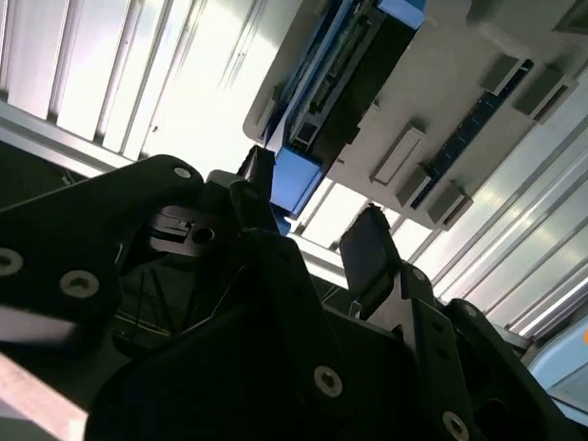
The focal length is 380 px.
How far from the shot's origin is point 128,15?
0.907 ft

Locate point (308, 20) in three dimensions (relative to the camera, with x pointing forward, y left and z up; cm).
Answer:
(27.5, -1.1, 14.7)

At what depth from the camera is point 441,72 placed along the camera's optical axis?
0.288 metres

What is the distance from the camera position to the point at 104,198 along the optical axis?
0.081 m

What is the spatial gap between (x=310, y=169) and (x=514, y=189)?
0.881ft

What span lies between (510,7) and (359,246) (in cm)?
11.0

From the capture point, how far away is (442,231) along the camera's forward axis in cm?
37.6

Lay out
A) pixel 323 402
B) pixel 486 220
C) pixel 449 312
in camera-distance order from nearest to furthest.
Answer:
1. pixel 323 402
2. pixel 449 312
3. pixel 486 220

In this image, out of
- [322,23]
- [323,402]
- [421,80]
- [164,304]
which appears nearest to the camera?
[323,402]

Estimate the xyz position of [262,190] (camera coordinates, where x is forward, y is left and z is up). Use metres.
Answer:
(0.125, 0.011, 0.010)

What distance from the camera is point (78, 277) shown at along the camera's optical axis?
0.063 metres

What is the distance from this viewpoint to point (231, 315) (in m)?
0.078

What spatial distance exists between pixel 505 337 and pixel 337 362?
1.542ft

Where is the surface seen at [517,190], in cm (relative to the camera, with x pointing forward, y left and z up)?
(35.0, -20.7, 2.8)

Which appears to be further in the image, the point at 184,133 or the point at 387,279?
the point at 184,133

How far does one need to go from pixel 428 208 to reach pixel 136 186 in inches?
12.05

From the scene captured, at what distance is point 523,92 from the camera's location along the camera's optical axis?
0.295 metres

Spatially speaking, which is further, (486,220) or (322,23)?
(486,220)

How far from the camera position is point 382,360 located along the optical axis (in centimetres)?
8.4

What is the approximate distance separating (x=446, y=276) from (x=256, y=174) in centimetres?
33.3

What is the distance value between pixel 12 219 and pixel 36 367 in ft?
0.088

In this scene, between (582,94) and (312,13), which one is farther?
(582,94)

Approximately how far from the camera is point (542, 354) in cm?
42.3
